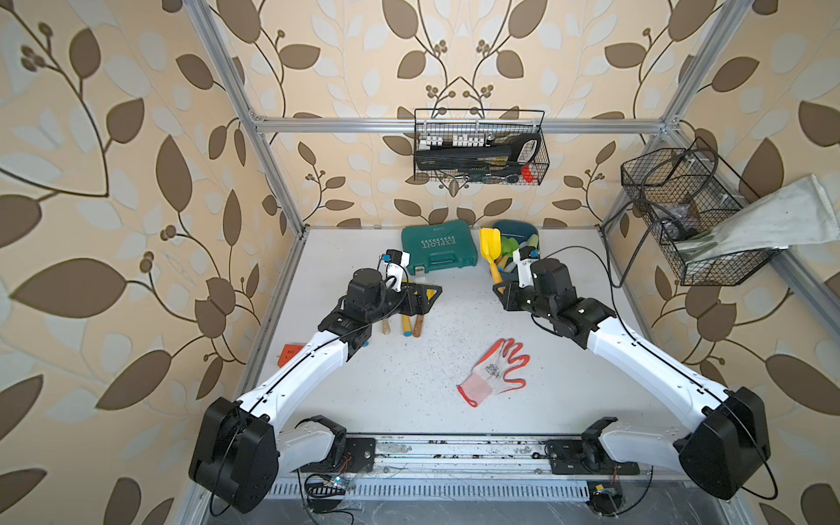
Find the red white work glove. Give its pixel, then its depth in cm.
(487, 379), 86.1 cm
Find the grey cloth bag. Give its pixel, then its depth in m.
(799, 211), 0.581 m
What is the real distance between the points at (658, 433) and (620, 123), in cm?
80.5
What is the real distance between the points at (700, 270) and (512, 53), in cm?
65.8
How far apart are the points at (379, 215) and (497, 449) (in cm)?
85.2
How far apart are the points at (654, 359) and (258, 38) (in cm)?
106.9
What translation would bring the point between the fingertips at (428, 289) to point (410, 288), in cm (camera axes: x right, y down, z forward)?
-3.9, -1.0, -9.9
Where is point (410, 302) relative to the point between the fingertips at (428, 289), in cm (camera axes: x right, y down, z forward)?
-3.9, 2.0, -10.1
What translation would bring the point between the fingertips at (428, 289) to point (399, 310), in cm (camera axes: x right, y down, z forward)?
-6.4, 3.9, -8.7
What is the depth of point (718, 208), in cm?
74.0
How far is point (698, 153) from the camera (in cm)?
82.4
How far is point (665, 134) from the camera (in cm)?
92.4
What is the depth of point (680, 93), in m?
0.855
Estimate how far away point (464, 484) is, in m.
0.723
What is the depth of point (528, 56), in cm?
80.7
